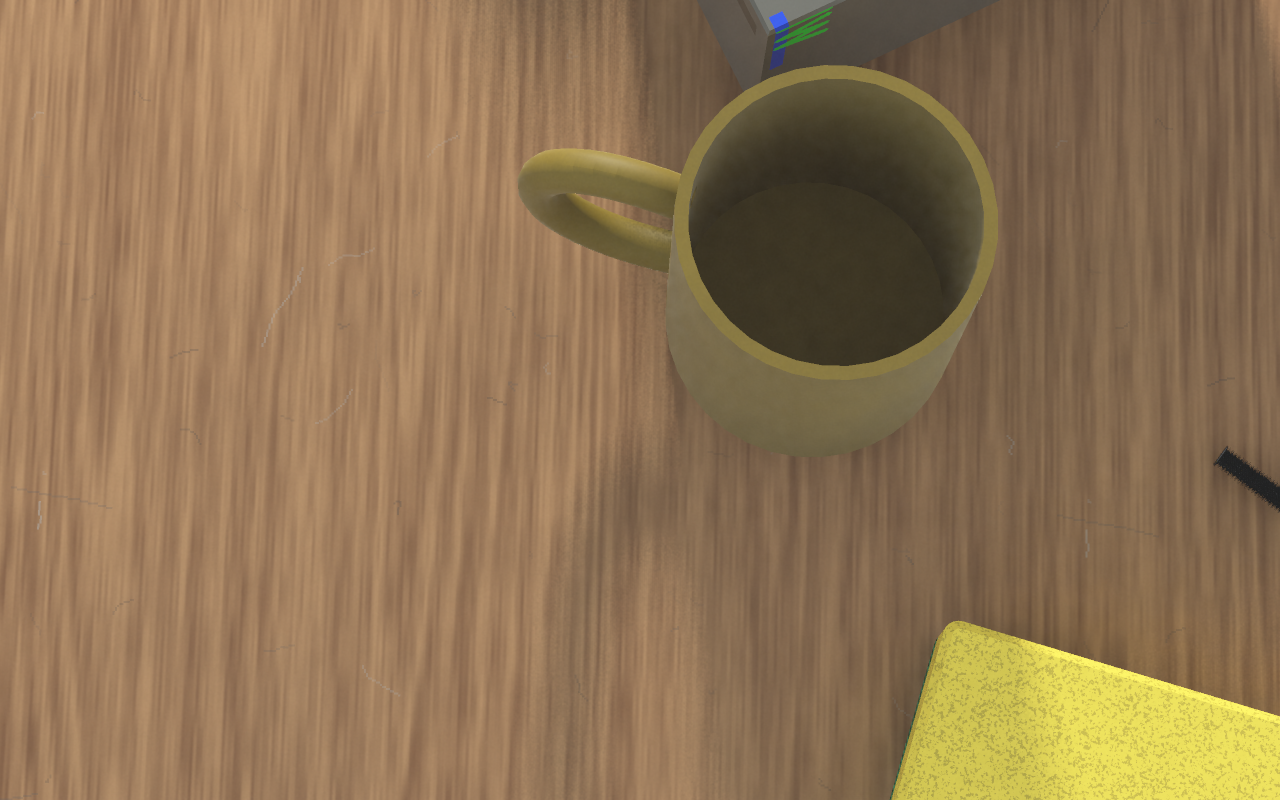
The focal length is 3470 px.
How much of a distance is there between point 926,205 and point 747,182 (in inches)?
1.69

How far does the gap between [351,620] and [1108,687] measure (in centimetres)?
17.5

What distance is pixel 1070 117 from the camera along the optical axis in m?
0.832

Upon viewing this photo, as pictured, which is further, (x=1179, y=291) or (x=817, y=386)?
(x=1179, y=291)

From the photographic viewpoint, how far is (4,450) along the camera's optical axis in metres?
0.812

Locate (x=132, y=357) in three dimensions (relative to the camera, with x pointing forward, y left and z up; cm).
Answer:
(81.7, 11.9, 1.0)

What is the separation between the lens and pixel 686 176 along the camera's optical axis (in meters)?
0.735

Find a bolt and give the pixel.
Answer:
[1249,477]

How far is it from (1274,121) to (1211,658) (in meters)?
0.131

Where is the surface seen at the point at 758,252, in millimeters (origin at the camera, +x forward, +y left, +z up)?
(820, -28, 35)

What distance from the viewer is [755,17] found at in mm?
773

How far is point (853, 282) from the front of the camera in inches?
32.23

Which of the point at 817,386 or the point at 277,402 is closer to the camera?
the point at 817,386

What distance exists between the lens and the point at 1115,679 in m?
0.780

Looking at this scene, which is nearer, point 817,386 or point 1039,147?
point 817,386

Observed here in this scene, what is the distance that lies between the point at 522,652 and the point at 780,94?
150mm

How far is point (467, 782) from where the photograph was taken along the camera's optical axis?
79.8 centimetres

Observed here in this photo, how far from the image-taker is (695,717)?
2.631ft
